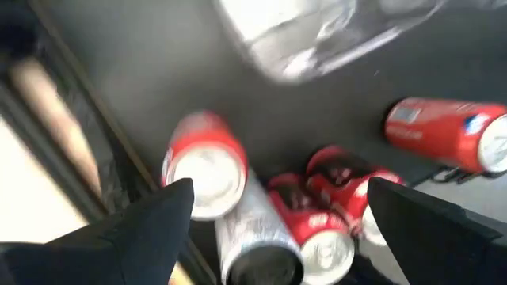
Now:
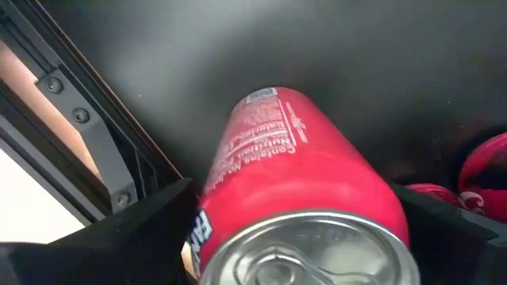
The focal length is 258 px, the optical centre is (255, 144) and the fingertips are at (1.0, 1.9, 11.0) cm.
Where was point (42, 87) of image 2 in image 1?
[67, 98]
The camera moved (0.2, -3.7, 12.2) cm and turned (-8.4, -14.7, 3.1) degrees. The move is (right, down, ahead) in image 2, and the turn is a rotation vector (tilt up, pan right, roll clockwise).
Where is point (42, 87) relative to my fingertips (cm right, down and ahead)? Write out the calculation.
Same point in image 1: (67, 98)
Lens distortion: small
Corrected for the turn = (67, 98) rotated by (8.4, 14.7, -3.1) degrees = (147, 74)
Shift in x = 147 - 42 = 105 px
Pixels from centre = 147 - 255 = -108 px
Depth = (focal length × move right - pixels from centre × move ahead) / shift = (258 × 0.2 - (-108) × 12.2) / 105 = (51.6 - (-1317.6)) / 105 = 1369.2 / 105 = 13.0 cm
Right of the camera ≈ -10.9 cm
Down from the camera ≈ -2.9 cm
Offset = (right, down, depth) - fingertips = (-10.9, -2.9, 13.0) - (1.0, 1.9, 11.0) = (-11.9, -4.8, 2.0) cm
If I closed now, would that point be between the fingertips? no
